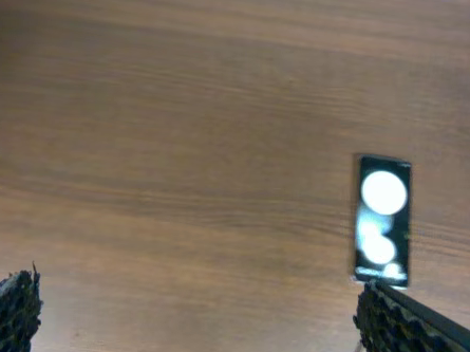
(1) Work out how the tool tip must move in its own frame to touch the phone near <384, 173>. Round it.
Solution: The TCP reaches the phone near <384, 173> after a tool-frame translation of 24 centimeters to the right, 13 centimeters down and 34 centimeters forward.
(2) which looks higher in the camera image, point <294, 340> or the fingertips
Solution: The fingertips are higher in the camera image.
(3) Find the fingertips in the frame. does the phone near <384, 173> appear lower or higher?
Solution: The phone near <384, 173> is higher in the frame.
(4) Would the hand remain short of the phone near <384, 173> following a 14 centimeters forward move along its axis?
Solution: yes
